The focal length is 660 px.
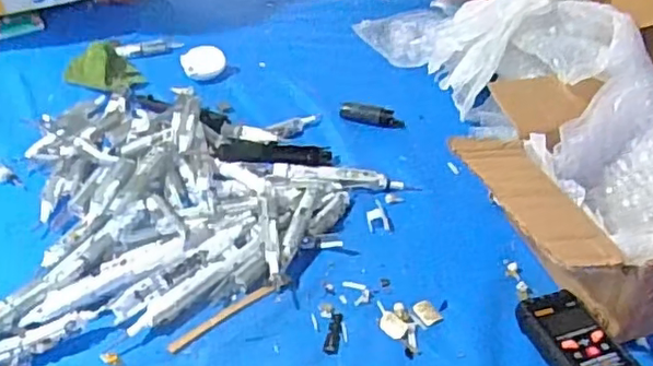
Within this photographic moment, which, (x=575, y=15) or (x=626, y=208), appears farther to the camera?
(x=575, y=15)

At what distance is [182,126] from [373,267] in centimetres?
27.9

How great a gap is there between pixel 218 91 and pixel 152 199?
0.267 m

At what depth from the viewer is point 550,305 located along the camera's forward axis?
566 mm

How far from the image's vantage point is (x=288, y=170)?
0.731 meters

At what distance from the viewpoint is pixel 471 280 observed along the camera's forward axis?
0.627 metres

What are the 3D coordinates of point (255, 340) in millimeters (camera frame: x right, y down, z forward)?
(-61, 135, 565)

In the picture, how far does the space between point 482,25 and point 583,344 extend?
0.407 metres

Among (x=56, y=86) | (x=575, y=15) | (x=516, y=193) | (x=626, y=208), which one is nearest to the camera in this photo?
(x=516, y=193)

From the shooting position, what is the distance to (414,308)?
0.595 meters

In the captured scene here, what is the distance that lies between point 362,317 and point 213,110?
0.386 meters

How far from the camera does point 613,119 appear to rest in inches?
25.75

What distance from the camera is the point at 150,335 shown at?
569mm

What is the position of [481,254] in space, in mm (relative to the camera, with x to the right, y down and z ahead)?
(157, 72, 657)

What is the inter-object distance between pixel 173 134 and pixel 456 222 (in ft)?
1.083

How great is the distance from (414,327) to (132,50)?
623 millimetres

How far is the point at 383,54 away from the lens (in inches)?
38.65

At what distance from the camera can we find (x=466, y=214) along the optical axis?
2.310 ft

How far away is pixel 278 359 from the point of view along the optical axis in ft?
1.805

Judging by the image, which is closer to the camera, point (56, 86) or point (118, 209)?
point (118, 209)

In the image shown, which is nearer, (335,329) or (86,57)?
(335,329)

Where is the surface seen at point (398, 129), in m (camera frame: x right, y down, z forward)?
(0.093, -0.069, 0.839)

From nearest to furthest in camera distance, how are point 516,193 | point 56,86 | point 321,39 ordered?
point 516,193 < point 56,86 < point 321,39
